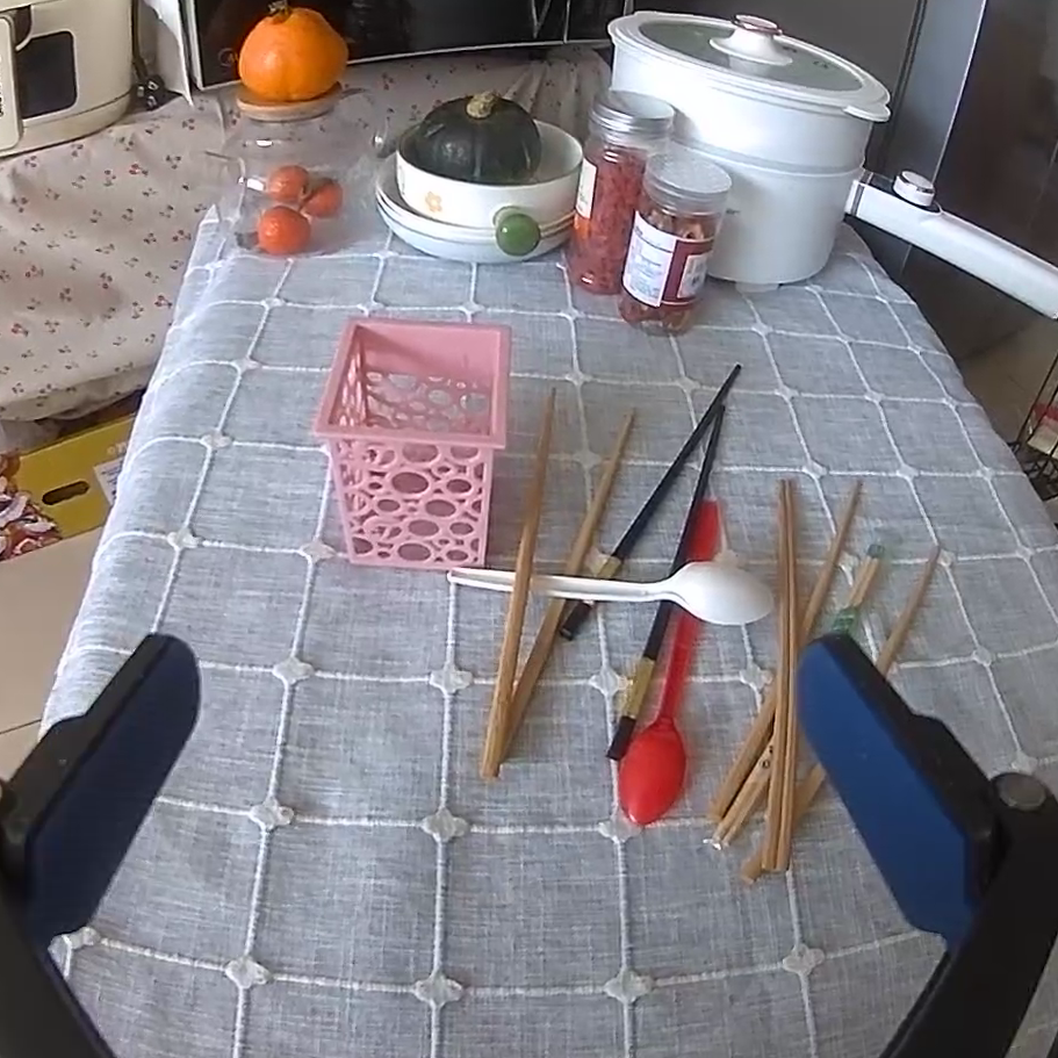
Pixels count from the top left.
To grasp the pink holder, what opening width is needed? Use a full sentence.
A grasp on the pink holder requires a jaw opening of about 2.9 inches.
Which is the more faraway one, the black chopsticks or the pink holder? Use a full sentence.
Of the two, the black chopsticks and the pink holder, the farther is the black chopsticks.
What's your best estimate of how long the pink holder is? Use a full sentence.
In real life, the pink holder is about 4.7 inches long.
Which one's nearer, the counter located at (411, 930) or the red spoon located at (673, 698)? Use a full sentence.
Checking the counter against the red spoon located at (673, 698), the one with less depth is the counter.
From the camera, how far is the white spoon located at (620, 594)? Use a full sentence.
The white spoon located at (620, 594) has a depth from the camera of 13.2 inches.
